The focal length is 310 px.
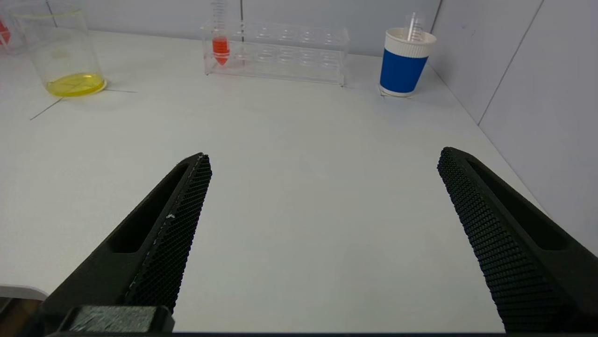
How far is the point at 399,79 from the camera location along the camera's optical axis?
479mm

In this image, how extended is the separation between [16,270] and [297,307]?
0.207m

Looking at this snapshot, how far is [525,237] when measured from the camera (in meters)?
0.078

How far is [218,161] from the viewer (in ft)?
1.102

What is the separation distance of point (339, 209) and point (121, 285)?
240mm

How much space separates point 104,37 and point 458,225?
723 millimetres

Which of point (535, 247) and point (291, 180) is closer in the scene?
point (535, 247)

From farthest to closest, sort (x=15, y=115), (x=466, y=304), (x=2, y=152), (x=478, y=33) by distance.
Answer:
1. (x=478, y=33)
2. (x=15, y=115)
3. (x=2, y=152)
4. (x=466, y=304)

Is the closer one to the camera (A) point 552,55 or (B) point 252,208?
(B) point 252,208

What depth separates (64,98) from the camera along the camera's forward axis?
416 mm

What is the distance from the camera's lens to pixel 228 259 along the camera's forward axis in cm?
24.3

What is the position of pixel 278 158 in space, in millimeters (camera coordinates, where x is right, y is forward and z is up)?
(-26, 349, 16)

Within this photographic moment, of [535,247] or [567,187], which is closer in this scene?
[535,247]

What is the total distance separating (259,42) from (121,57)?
10.60 inches

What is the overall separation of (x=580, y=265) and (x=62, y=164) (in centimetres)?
39.8

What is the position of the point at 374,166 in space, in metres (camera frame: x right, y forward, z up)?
(0.085, 0.353, 0.007)

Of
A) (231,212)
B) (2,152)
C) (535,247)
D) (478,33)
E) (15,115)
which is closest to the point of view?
(535,247)

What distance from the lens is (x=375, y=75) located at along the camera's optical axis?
0.570 m

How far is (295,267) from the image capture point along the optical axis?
0.242 metres

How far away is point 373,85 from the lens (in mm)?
530

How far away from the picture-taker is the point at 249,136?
0.380 m

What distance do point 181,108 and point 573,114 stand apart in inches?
17.80

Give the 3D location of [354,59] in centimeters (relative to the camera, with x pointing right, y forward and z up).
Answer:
(11.1, 63.1, 23.5)
